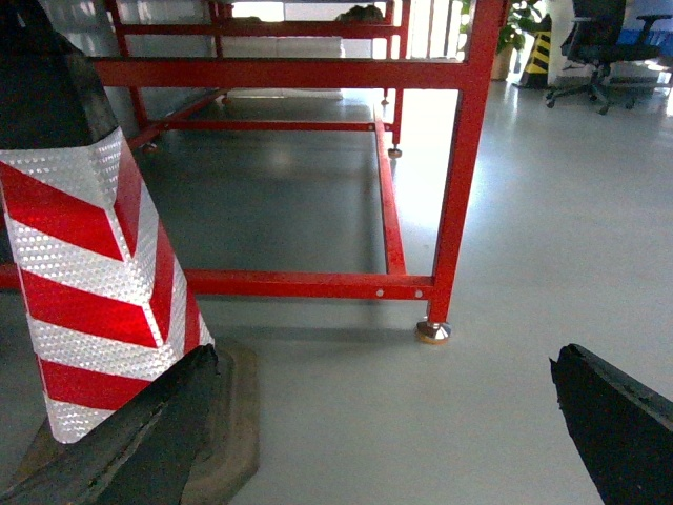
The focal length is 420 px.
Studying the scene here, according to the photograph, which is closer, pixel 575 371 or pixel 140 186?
pixel 575 371

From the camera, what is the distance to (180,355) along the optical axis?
0.621 m

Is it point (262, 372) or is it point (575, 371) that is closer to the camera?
point (575, 371)

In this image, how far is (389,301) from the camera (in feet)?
3.519

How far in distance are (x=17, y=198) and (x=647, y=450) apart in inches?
22.74

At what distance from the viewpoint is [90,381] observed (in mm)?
573

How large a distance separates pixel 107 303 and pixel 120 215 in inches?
4.58

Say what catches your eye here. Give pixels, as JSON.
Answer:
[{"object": "black office chair", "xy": [605, 47]}]

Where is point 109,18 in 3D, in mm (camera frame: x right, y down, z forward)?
(-1045, -1085, 1877)

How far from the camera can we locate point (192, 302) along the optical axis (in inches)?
28.36

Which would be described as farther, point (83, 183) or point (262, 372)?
point (262, 372)

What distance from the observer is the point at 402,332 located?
97.6cm

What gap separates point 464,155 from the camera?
726 millimetres

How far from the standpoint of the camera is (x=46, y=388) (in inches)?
22.49

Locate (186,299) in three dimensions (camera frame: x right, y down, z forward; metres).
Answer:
(-0.257, 0.062, 0.689)

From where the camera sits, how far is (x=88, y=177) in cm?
47.1

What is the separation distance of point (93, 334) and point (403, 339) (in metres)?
0.623

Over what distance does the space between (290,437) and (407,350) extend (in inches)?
12.53
